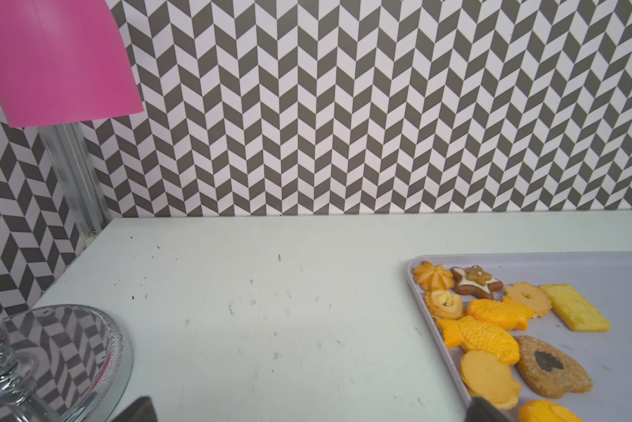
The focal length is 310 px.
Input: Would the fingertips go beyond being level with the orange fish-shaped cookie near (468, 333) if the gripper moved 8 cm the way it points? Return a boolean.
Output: False
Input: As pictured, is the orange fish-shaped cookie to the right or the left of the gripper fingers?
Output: Right.
